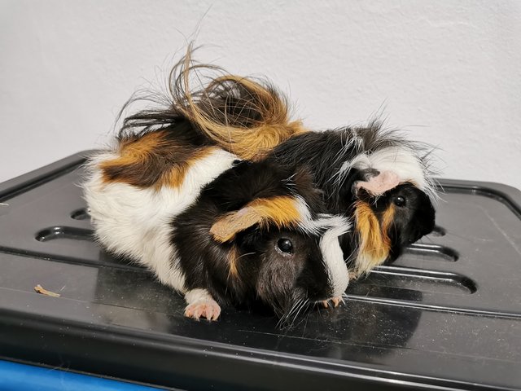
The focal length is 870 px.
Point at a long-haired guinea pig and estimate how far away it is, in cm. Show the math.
Position in the image: (326, 156)
Edges: (170, 81), (431, 222)
Size in the image = sqrt((431 - 170)^2 + (222 - 81)^2) = 297 px
True size: about 20.0 cm
Depth = focal length * true size / size in the image = 870 * 20.0 / 297 = 58.6 cm
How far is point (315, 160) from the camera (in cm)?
56.9
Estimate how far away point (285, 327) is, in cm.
53.8
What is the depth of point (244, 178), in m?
0.550
